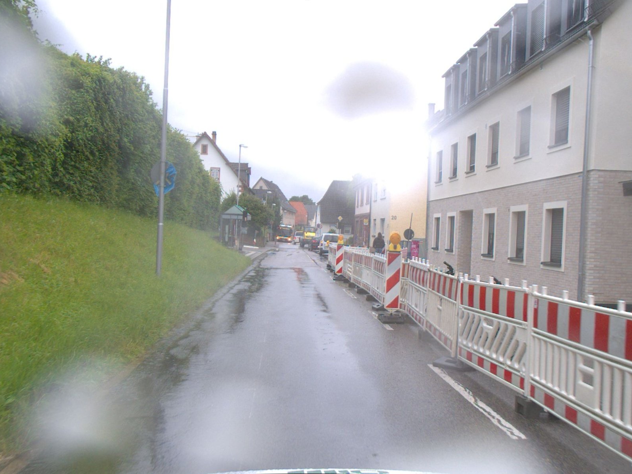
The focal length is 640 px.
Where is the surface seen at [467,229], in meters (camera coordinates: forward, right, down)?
(25.21, 5.94, -0.27)

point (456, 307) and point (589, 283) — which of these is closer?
point (456, 307)

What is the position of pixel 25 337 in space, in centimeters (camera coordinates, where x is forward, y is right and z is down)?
(640, -294, 97)

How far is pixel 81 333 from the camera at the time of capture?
667cm

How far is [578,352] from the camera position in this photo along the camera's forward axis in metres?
5.02

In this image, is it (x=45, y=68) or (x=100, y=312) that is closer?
(x=100, y=312)

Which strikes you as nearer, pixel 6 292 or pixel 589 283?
pixel 6 292

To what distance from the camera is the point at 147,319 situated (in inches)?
366

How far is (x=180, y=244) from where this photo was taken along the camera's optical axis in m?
22.7

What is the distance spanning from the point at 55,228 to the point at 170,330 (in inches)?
143

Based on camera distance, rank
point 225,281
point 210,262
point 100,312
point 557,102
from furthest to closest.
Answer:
point 210,262 > point 225,281 > point 557,102 > point 100,312

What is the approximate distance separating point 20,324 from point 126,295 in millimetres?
3786

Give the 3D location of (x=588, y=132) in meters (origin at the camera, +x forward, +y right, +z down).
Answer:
(14.53, 6.16, -2.26)

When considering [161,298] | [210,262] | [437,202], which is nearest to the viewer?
[161,298]

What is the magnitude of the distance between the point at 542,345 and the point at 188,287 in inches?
359

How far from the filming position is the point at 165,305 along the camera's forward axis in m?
10.9

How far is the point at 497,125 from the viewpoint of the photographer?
21.5 meters

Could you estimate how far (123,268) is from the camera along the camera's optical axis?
12945 mm

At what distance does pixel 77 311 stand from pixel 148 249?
359 inches

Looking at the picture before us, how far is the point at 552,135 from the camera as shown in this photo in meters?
16.7

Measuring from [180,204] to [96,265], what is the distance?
21.8 metres

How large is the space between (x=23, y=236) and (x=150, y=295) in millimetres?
2467

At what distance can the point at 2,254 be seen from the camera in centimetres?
861
